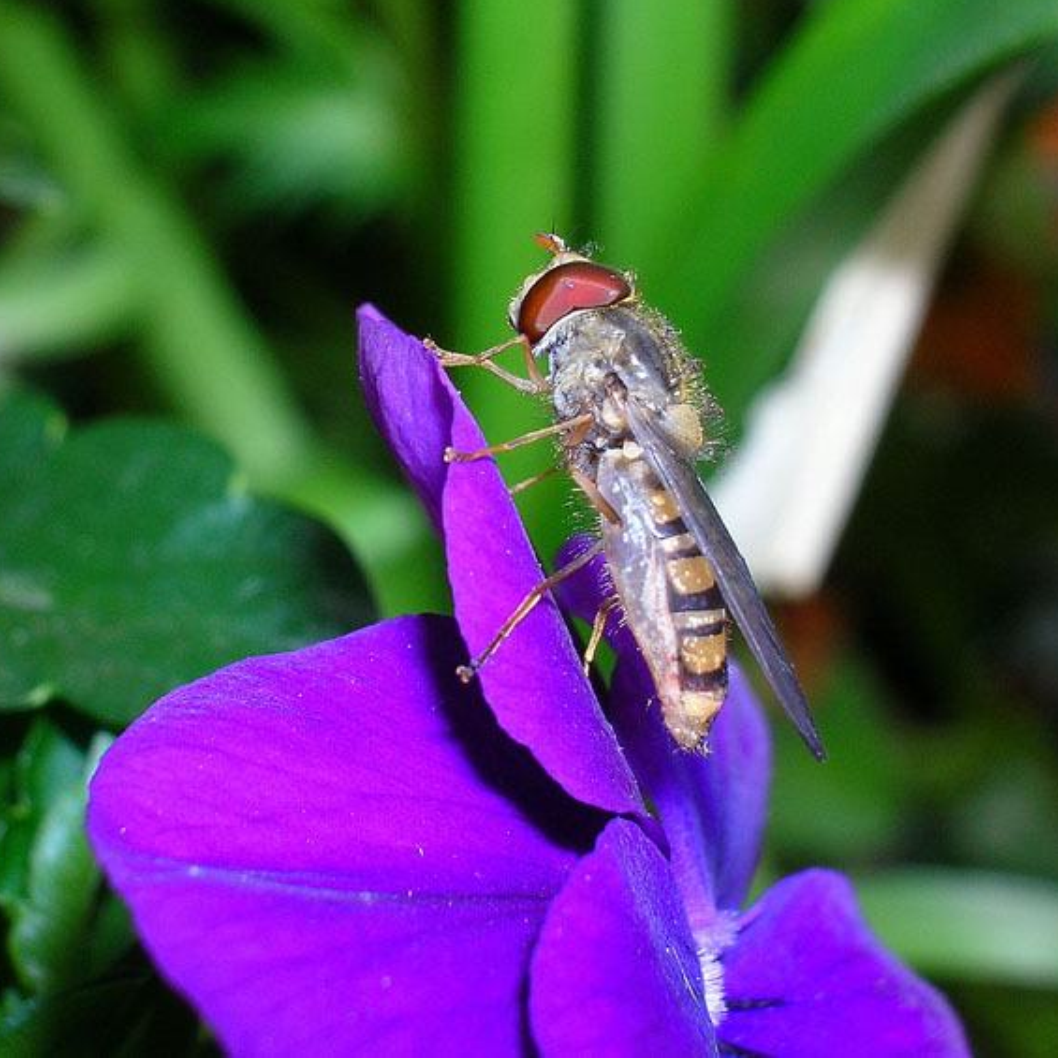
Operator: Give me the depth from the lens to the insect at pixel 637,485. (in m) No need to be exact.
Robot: It's 0.05 m away.
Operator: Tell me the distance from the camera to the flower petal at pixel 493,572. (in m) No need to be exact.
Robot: Estimated at 0.04 m.
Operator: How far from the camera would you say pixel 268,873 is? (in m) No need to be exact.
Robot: The depth is 0.04 m.
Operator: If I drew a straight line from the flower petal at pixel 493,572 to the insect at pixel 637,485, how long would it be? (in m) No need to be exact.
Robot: That's roughly 0.01 m.
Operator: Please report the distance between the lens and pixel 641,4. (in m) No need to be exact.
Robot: Approximately 0.07 m.
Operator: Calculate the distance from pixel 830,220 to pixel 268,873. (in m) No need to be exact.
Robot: ~0.04 m
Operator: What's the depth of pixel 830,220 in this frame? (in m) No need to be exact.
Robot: Roughly 0.07 m from the viewpoint.
